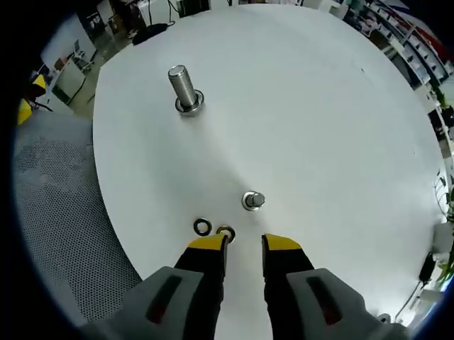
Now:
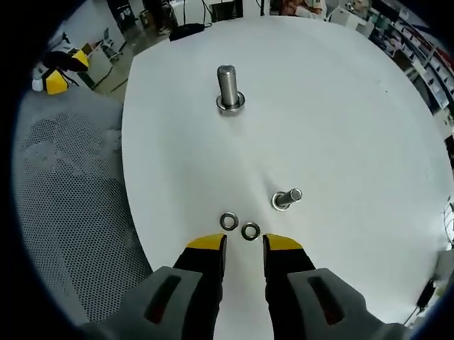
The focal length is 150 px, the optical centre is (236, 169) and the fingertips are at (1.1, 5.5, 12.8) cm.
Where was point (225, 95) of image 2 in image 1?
[182, 96]
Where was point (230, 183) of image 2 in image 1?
[199, 187]
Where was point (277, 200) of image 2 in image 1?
[247, 200]
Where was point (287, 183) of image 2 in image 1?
[257, 180]
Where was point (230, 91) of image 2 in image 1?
[186, 91]
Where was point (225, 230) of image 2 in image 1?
[200, 235]
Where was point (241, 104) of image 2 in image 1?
[200, 103]
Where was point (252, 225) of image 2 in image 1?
[227, 228]
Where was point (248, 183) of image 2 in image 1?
[216, 184]
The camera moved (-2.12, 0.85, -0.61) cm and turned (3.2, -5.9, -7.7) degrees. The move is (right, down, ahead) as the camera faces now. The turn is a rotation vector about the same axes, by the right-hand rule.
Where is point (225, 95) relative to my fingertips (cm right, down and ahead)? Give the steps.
Same point in image 1: (182, 96)
Lens distortion: too large to triangulate
Depth by eye ≈ 16.1 cm
Right of the camera ≈ -1.3 cm
Down from the camera ≈ -8.8 cm
Offset = (right, down, depth) - fingertips = (-1.3, -8.8, 16.1) - (1.1, 5.5, 12.8) = (-2.4, -14.3, 3.3) cm
Between the fingers? no
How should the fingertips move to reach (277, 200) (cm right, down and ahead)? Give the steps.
Same point in image 1: (247, 200)
Lens distortion: too large to triangulate
Depth by eye ≈ 14.9 cm
Right of the camera = (x - centre x) · depth / focal length = (277 - 236) · 14.9 / 150 = 4.1 cm
Down from the camera = (y - centre y) · depth / focal length = (200 - 169) · 14.9 / 150 = 3.1 cm
Offset = (right, down, depth) - fingertips = (4.1, 3.1, 14.9) - (1.1, 5.5, 12.8) = (3.0, -2.4, 2.1) cm
Between the fingers? no
